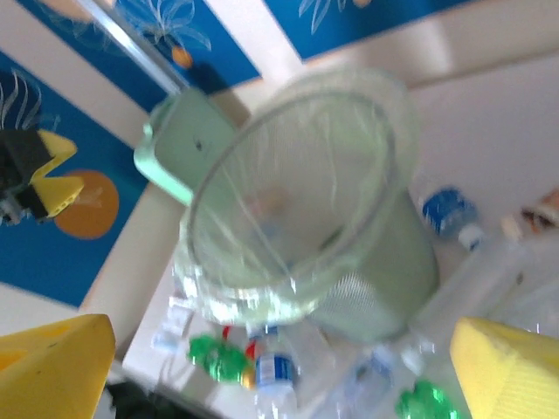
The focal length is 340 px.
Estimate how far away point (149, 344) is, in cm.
78.8
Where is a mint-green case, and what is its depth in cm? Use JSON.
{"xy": [179, 149], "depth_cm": 84.7}
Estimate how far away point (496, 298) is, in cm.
41.2
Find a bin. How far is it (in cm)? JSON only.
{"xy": [384, 253], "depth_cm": 35.0}
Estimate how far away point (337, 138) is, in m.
0.46
